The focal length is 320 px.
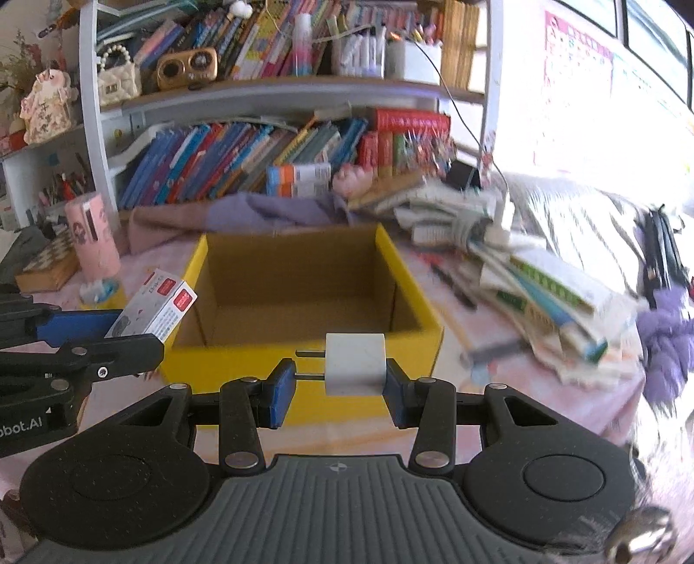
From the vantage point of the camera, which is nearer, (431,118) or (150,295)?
(150,295)

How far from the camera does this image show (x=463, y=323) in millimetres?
446

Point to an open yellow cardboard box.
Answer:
(191,277)

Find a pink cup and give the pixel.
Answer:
(92, 239)

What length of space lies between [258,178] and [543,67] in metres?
1.151

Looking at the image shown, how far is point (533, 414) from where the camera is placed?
0.223 ft

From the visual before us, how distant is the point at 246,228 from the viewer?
2.172 ft

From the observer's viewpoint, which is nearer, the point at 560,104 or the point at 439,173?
the point at 439,173

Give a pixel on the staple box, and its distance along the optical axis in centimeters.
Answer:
(151, 306), 14.5 centimeters

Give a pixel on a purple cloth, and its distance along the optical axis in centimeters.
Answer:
(242, 213), 66.0 centimeters

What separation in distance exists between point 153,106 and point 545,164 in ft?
4.588

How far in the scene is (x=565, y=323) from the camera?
36.7 centimetres

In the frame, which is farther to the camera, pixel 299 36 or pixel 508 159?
pixel 508 159

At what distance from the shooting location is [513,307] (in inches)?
18.10

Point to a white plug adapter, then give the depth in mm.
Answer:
(356, 362), 128 mm

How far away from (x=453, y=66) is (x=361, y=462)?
34.38 inches

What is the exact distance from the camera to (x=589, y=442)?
0.050 m

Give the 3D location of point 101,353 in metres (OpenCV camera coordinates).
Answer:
(-0.089, 0.024, 0.098)

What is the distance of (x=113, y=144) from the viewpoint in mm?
648

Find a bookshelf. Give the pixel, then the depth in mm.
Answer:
(261,148), 721 mm

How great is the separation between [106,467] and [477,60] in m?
0.963

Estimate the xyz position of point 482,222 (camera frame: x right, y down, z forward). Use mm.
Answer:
(264, -121, 537)

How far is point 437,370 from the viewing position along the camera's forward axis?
0.374 m
